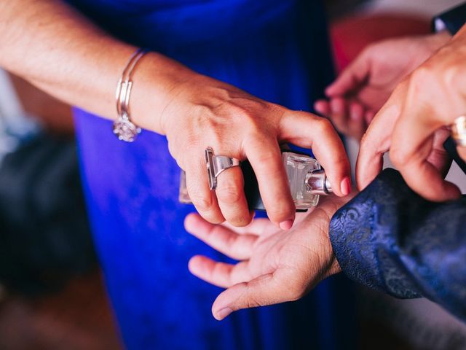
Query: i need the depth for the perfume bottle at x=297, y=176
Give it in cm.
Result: Its depth is about 50.5cm.
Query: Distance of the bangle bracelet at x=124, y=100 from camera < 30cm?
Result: no
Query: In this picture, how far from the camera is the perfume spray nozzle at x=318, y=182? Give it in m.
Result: That's 0.504m.
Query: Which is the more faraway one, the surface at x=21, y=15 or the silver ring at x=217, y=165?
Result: The surface at x=21, y=15 is deeper.
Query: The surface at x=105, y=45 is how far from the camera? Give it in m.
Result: 0.560m from the camera.
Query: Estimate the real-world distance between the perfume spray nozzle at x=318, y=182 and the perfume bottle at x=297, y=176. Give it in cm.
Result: Approximately 1.7cm.
